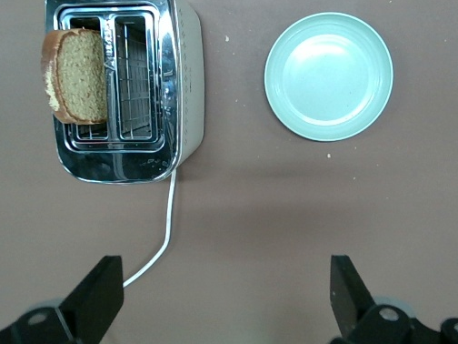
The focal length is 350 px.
The toaster near [149, 29] lands on which side, right or left, if the image is flipped side-to-side?
Options: right | left
Answer: right
With pixel columns counted from the left edge, is the mint-green plate near [329, 66]'s column minus the centre column positive or negative?
Options: positive | negative
Answer: positive
Splitting the image down the middle and listing items per half, on which half's list, right or left, does the toaster near [149, 29] appear?
Options: left | right
Answer: left
Is the mint-green plate near [329, 66]'s pixel x-coordinate less than half the image width?
Options: yes | no
Answer: no
